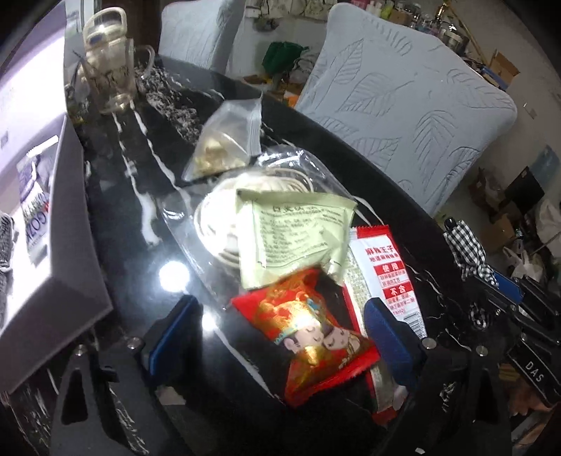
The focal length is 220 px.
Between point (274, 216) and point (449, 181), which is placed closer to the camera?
point (274, 216)

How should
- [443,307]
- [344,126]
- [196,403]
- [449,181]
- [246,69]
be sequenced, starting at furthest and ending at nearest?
[246,69] > [344,126] > [449,181] > [443,307] > [196,403]

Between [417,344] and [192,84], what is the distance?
0.407m

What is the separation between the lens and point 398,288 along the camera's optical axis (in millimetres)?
128

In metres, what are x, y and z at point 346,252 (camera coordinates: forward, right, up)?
(0.130, 0.042, -0.010)

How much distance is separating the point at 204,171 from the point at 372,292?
15.3cm

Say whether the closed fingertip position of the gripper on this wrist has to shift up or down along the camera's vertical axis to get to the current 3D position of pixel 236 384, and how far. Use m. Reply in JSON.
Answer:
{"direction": "down", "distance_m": 0.047}

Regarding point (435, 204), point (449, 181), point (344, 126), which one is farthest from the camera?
point (344, 126)

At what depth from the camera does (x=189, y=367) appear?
9.8 centimetres

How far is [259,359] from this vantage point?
10.7 cm

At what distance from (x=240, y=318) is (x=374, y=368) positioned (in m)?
0.088

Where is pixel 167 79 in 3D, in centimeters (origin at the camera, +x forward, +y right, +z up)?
(27.7, -20.6, 29.0)

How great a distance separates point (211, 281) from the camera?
125 mm

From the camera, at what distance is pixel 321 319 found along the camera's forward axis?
98 millimetres

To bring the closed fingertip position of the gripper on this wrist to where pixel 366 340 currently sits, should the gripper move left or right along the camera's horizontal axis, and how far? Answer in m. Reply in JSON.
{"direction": "right", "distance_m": 0.048}

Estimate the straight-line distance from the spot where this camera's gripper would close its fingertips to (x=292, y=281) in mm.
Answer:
23

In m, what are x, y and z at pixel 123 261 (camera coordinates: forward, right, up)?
(0.120, -0.108, -0.017)

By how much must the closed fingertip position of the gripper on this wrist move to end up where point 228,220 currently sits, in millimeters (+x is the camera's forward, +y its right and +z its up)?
(3, -32, 45)

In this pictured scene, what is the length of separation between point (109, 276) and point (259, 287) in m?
0.107

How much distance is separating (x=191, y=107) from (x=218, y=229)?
197 mm

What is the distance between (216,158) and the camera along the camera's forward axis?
15.9 centimetres

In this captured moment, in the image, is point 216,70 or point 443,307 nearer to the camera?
point 443,307

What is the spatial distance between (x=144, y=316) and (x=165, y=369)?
5.5 centimetres

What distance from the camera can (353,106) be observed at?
0.373 metres

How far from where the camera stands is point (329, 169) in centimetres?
19.0

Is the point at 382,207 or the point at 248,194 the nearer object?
the point at 248,194

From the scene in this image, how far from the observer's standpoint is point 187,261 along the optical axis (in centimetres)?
12.9
